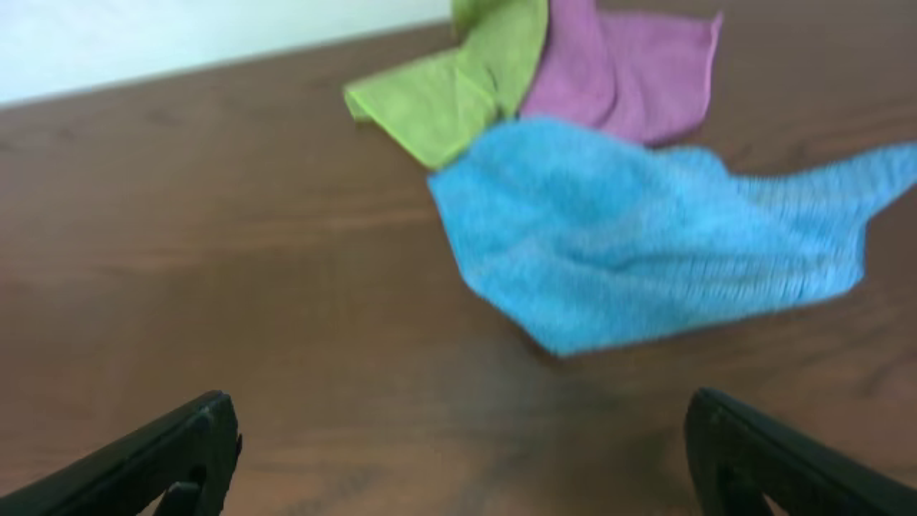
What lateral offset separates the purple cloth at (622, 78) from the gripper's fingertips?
About 14.5 cm to the right.

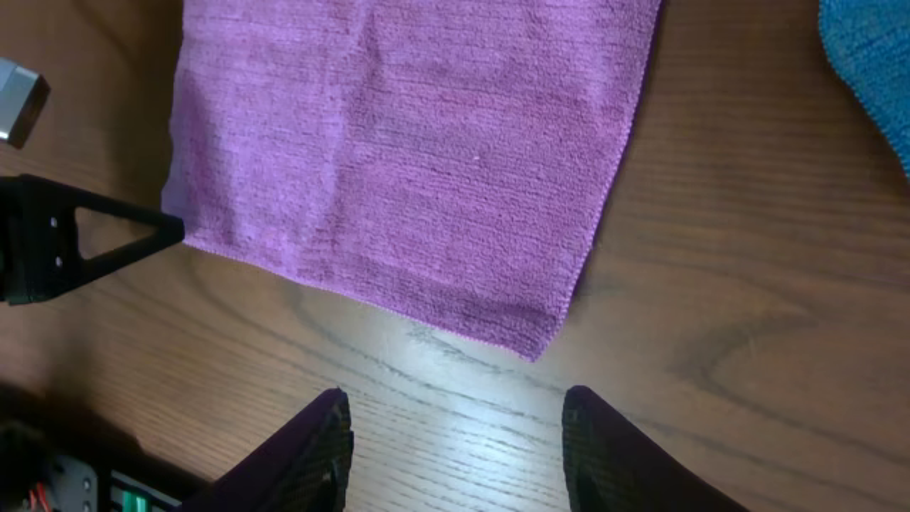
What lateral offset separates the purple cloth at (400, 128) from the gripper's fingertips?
About 2.9 cm to the left.

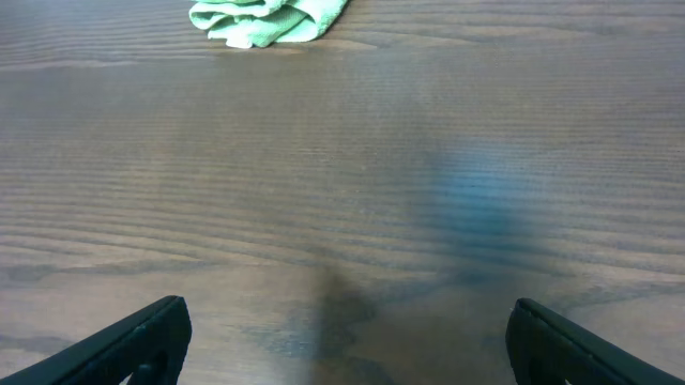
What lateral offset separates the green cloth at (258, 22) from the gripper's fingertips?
About 7.1 cm to the left.

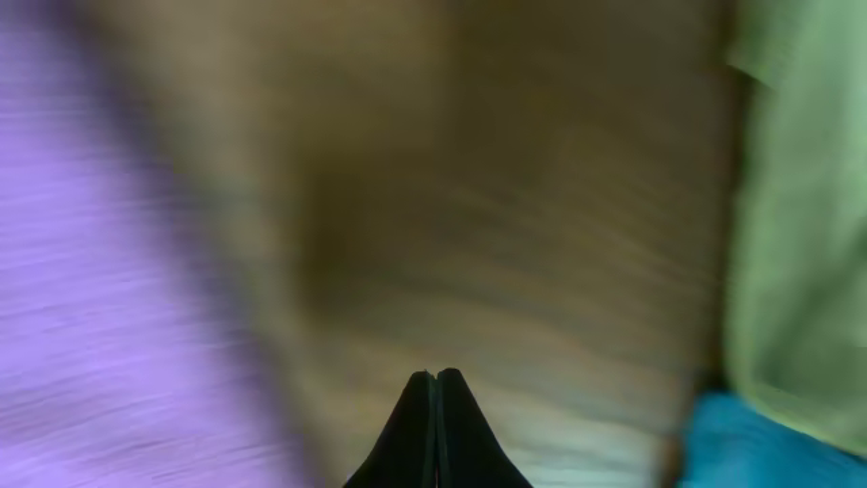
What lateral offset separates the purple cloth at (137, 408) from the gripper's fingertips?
About 7.2 cm to the left.

